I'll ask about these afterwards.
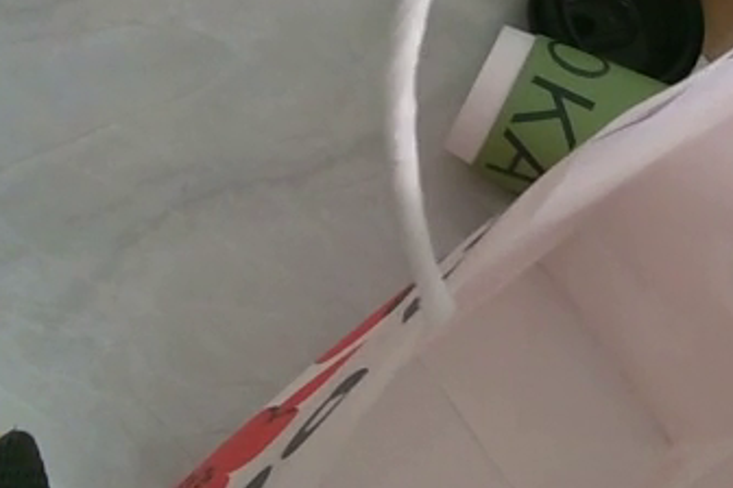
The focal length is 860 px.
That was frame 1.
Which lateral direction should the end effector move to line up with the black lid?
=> right
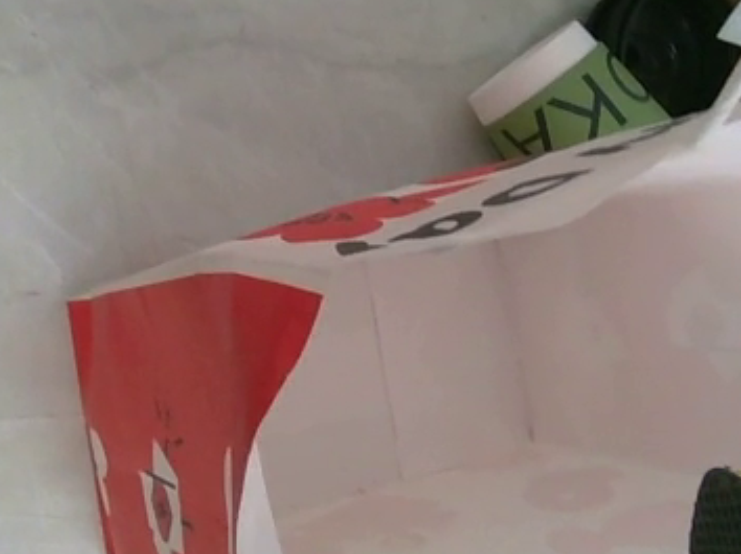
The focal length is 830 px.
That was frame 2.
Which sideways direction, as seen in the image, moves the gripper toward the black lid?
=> right
